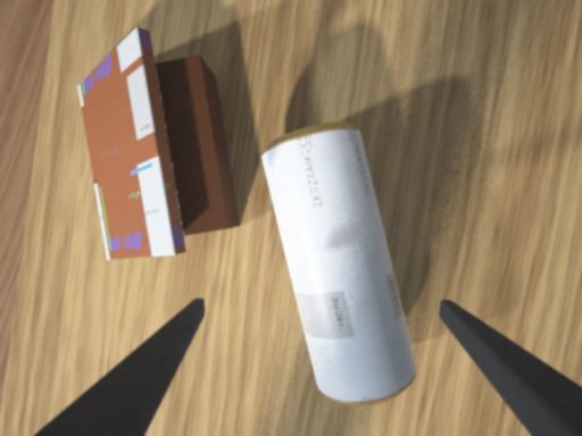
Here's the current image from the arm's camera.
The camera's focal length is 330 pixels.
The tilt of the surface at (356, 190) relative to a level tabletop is 35 degrees.
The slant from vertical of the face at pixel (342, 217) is 77 degrees.
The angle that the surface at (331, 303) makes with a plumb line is 71 degrees.
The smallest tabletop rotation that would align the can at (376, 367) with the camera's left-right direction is 76 degrees.
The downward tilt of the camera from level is 86 degrees.
